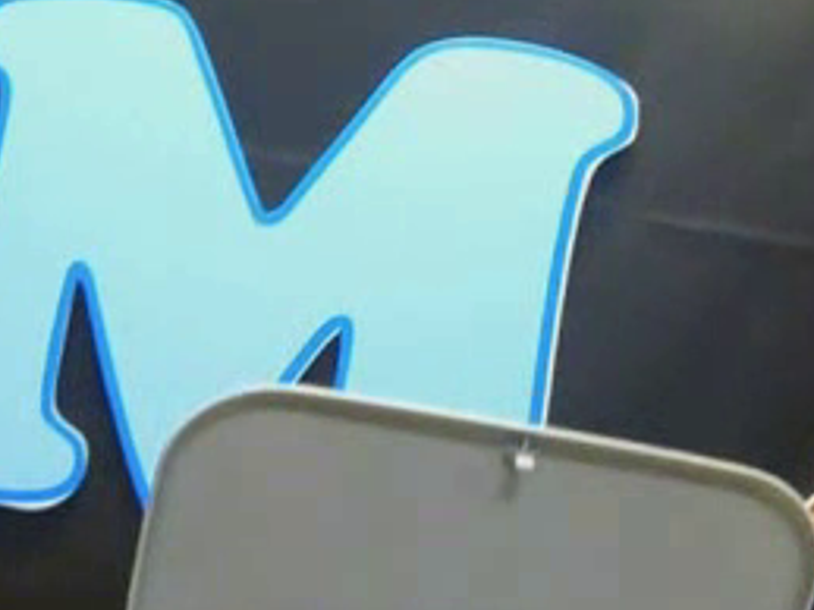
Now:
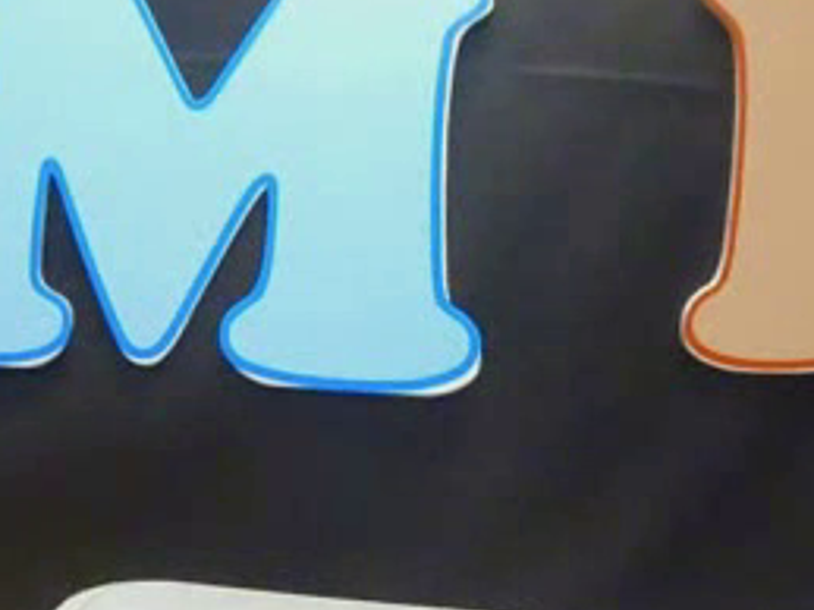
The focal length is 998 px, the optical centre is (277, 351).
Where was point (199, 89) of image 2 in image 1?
[271, 198]
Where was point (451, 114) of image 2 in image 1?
[570, 267]
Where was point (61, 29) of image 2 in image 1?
[111, 100]
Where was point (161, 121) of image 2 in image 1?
[221, 232]
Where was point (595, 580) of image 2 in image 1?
out of view
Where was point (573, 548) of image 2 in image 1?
out of view
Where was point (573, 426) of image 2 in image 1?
out of view
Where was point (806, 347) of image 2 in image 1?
out of view
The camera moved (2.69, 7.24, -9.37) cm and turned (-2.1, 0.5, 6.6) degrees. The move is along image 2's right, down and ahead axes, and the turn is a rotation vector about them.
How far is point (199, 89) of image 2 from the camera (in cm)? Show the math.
In image 1: (271, 198)
Lens distortion: too large to triangulate
Estimated depth ≈ 55.5 cm
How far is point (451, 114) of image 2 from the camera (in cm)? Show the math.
In image 1: (570, 267)
Lens distortion: too large to triangulate
Estimated depth ≈ 54.2 cm
